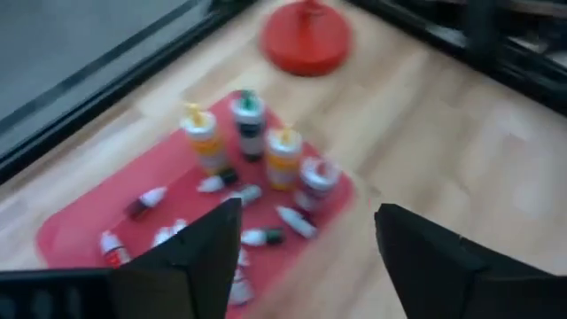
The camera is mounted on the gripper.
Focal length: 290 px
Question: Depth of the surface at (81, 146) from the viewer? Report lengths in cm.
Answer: 37.1 centimeters

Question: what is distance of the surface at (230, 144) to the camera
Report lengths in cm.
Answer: 37.9 centimeters

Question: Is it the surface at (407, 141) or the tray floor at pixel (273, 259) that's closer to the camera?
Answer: the tray floor at pixel (273, 259)

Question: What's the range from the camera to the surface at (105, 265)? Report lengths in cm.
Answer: 30.7 centimeters

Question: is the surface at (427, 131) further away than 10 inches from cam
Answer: yes

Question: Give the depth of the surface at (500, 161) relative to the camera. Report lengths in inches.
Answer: 15.0 inches

